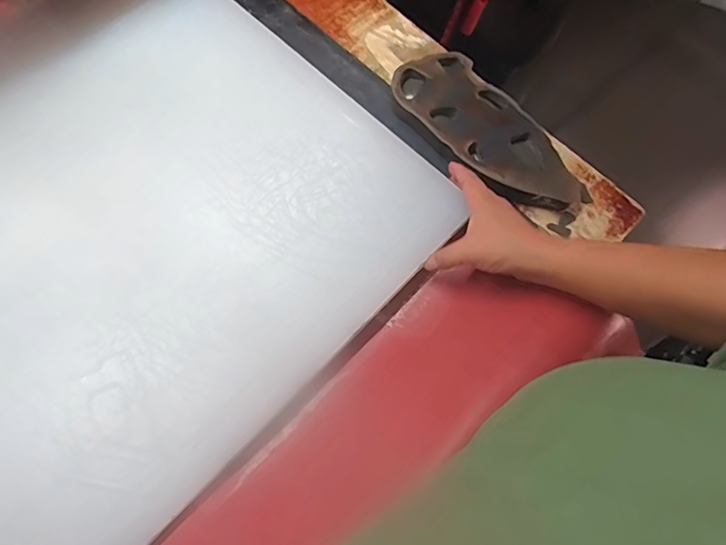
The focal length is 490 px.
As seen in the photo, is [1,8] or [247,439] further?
[1,8]

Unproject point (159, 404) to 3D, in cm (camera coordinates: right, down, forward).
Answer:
(-17.5, 11.4, 42.0)

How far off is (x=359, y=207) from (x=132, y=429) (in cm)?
28.8

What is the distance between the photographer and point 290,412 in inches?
17.40

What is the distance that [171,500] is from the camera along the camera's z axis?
1.320ft

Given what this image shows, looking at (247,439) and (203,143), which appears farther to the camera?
(203,143)

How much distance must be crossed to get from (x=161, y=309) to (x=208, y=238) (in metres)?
0.080

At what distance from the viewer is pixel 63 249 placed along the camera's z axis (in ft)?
1.517

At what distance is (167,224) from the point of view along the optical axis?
1.565ft

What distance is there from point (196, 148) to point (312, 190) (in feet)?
0.430

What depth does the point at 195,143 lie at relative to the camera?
512mm

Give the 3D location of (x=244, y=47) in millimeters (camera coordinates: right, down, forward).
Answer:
(-137, -259, 563)

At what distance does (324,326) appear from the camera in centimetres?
46.6

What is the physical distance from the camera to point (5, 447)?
0.403 meters

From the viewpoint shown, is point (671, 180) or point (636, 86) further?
point (671, 180)

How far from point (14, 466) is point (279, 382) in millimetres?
221

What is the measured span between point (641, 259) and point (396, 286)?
0.703 feet

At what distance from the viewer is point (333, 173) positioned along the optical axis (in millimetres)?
511

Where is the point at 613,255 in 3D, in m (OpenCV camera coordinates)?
(0.203, -0.014, 0.395)

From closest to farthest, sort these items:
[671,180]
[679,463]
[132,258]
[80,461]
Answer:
[679,463] → [80,461] → [132,258] → [671,180]

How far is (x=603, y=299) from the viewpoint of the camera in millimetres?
406

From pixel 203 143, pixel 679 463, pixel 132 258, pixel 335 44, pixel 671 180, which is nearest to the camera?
pixel 679 463

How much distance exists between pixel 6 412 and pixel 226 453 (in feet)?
0.613
